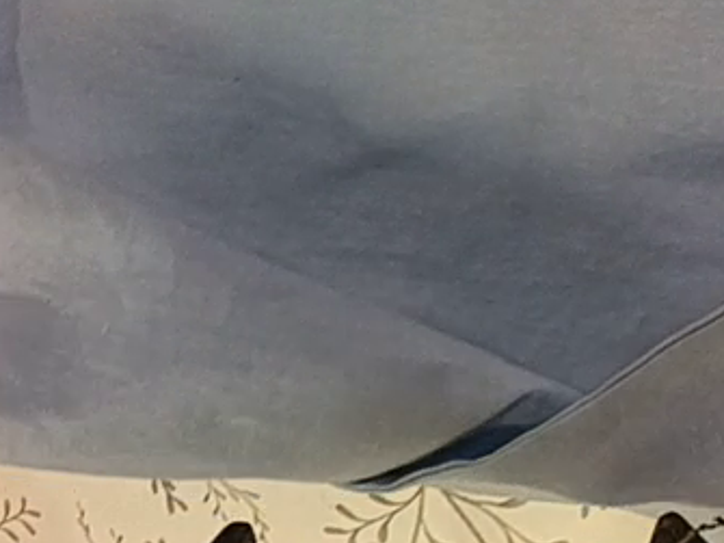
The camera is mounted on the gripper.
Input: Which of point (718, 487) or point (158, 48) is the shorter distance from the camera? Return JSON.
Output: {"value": "point (718, 487)"}
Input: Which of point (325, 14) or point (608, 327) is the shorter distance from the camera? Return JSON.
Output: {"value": "point (608, 327)"}
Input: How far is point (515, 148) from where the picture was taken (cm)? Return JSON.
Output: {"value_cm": 19.1}
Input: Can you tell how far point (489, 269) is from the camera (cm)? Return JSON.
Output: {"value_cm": 19.3}
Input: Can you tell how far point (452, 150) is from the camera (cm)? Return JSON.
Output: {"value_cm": 19.7}
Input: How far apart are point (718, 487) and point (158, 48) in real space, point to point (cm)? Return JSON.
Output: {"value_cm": 21.2}
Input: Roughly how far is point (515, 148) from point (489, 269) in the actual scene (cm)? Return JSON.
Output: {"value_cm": 3.3}
